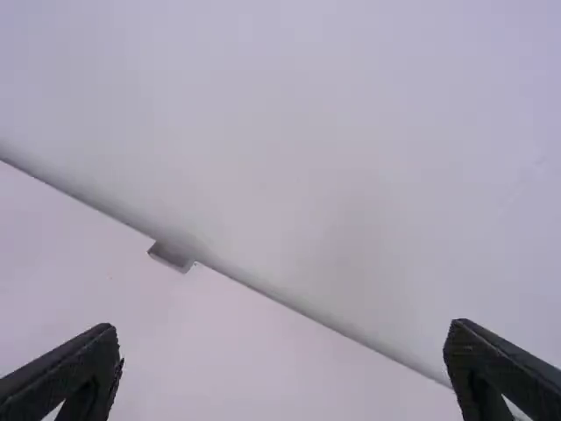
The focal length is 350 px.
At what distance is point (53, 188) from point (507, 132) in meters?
0.633

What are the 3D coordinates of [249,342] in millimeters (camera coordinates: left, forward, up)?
(43, 453, -169)

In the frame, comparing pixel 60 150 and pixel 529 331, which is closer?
pixel 529 331

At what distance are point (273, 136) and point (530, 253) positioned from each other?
31.7 cm

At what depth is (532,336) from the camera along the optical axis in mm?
440

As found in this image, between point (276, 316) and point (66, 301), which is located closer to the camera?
point (66, 301)

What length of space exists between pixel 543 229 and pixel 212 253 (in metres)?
0.422

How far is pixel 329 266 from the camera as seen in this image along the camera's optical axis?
476 mm

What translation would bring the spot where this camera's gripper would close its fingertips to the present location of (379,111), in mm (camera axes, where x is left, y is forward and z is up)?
(-99, 251, 138)

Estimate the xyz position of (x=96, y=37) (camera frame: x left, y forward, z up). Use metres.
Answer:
(0.216, 0.398, 0.207)

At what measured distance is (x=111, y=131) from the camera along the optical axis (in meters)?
0.466

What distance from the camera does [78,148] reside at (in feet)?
1.639

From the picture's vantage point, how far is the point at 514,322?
436 mm

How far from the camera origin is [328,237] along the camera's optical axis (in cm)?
45.1

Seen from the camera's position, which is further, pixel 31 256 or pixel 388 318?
pixel 388 318

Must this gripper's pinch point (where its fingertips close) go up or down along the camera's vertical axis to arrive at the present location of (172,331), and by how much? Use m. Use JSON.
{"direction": "down", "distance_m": 0.111}

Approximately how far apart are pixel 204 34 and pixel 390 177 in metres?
0.251

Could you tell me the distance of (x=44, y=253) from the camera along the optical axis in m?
0.439

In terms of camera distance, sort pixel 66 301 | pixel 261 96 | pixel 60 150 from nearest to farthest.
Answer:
pixel 261 96, pixel 66 301, pixel 60 150

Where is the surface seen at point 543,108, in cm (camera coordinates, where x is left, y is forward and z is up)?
(-23.2, 30.2, 9.4)

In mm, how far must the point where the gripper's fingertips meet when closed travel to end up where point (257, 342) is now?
388

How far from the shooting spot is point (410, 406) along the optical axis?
0.469 m

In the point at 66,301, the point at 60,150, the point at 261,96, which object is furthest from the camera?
the point at 60,150

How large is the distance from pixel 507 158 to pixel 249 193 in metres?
0.291

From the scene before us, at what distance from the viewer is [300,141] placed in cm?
39.1

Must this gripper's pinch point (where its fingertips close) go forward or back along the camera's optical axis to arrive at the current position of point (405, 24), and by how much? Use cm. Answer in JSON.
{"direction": "forward", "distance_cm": 20.4}

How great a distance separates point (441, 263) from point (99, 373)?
16.30 inches
